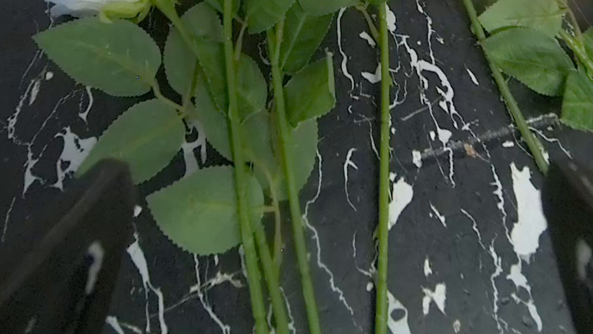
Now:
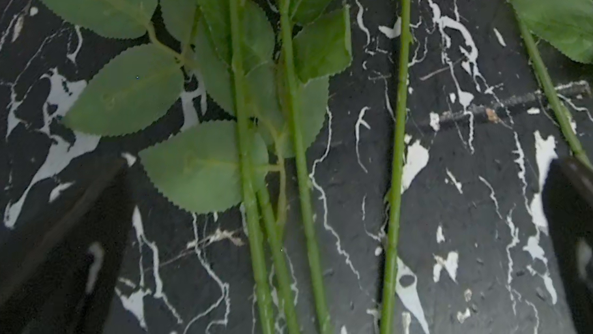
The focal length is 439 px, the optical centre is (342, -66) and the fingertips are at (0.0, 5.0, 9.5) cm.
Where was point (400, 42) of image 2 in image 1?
[381, 86]
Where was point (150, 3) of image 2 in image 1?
[154, 61]
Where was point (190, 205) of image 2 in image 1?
[193, 246]
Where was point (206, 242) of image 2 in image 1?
[208, 286]
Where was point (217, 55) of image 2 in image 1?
[216, 105]
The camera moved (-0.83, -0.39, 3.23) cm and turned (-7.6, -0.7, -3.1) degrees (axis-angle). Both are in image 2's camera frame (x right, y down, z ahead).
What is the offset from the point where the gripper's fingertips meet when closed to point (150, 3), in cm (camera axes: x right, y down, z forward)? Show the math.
Match in image 1: (154, 61)
Lens distortion: small, but non-square pixels can throw off triangulation
Estimated depth ≈ 20.8 cm
Right of the camera ≈ -9.1 cm
Down from the camera ≈ 3.1 cm
From the fingertips = (right, down, depth) - fingertips = (-9.1, 3.1, 20.8) - (0.0, 5.0, 9.5) = (-9.1, -1.9, 11.3) cm
Between the fingers? no
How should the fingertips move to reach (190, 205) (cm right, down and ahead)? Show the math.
Match in image 1: (193, 246)
Lens distortion: small
Corrected for the turn = (193, 246) rotated by (7.6, 0.7, 3.1) degrees = (196, 157)
Disparity in y = 157 - 205 = -48 px
Pixels from centre = 157 - (-66) = 223 px
Depth = (focal length · move down - pixels from centre · move ahead) / disparity = (439 · (-0.39) - 223 · 3.23) / (-48) = (-171.21 - 720.29) / (-48) = -891.5 / (-48) = 18.6 cm
Right of the camera ≈ -6.4 cm
Down from the camera ≈ 10.8 cm
From the fingertips = (right, down, depth) - fingertips = (-6.4, 10.8, 18.6) - (0.0, 5.0, 9.5) = (-6.4, 5.8, 9.1) cm
Between the fingers? no
